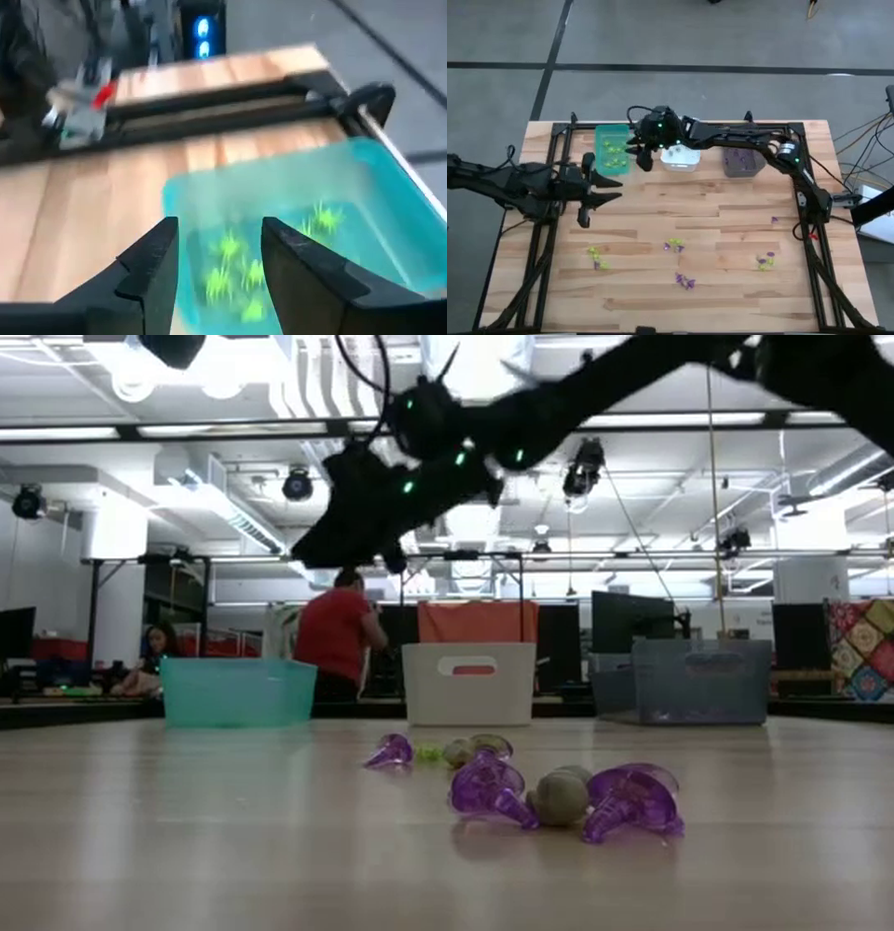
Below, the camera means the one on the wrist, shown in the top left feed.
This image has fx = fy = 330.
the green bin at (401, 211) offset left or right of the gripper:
Right by 15 centimetres
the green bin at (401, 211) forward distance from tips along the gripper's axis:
14 centimetres
